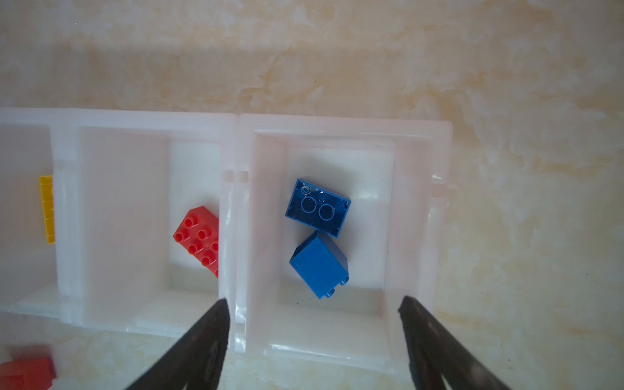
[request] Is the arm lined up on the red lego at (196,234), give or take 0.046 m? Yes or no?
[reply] No.
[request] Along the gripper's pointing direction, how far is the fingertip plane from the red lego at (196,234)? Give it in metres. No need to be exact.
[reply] 0.10 m.
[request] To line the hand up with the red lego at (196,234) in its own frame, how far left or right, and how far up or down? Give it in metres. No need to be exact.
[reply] Left: 0.11 m, down: 0.04 m.
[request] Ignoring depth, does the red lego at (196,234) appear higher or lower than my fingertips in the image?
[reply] Higher.
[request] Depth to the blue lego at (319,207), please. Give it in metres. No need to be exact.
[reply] 0.18 m.
